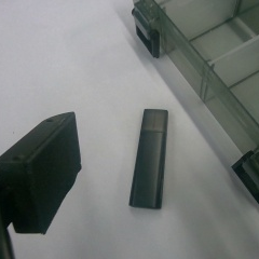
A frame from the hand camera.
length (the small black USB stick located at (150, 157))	2.3 inches.
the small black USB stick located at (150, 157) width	0.7 inches.
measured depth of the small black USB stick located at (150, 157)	5.5 inches.
